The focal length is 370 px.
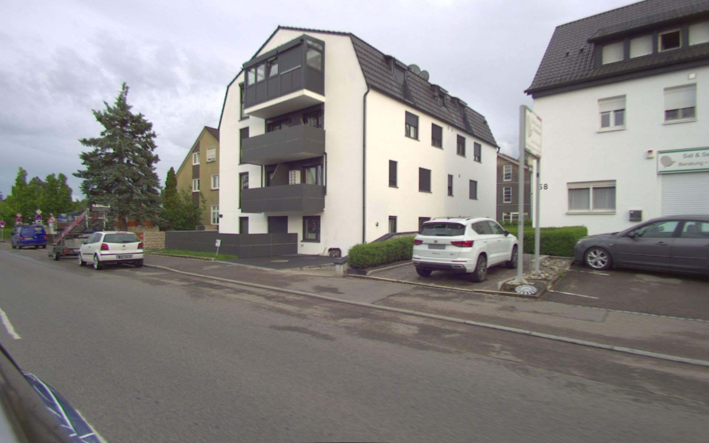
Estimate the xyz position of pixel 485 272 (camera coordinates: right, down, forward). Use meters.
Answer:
(3.43, 1.27, 9.23)

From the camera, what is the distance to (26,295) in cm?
867

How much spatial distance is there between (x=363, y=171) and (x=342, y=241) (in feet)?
11.3

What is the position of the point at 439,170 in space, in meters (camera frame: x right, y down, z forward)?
(5.59, -3.02, 22.79)

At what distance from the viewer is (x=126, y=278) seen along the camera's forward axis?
11775mm

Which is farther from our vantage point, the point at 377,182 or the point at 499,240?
the point at 377,182

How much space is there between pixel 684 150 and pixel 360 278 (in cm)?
1289

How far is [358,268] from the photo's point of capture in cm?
1112

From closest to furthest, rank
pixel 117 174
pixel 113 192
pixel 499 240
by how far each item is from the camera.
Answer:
pixel 499 240, pixel 117 174, pixel 113 192

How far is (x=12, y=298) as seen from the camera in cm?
822

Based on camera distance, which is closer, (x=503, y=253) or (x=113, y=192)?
(x=503, y=253)

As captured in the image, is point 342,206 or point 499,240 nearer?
point 499,240

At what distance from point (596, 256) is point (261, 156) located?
1578 cm

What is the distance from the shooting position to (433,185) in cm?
2223

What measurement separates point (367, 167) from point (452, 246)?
894cm

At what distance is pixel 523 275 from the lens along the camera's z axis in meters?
9.25

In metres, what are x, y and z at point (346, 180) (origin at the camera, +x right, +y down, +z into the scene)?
(-0.10, -1.88, 17.90)

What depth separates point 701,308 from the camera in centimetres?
629

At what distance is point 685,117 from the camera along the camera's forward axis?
13.5 m

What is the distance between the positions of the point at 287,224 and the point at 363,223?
541 cm

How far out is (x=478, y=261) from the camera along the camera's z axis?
29.3 ft

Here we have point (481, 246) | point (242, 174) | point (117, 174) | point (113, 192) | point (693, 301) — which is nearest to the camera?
point (693, 301)

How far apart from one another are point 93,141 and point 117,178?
3.32 meters
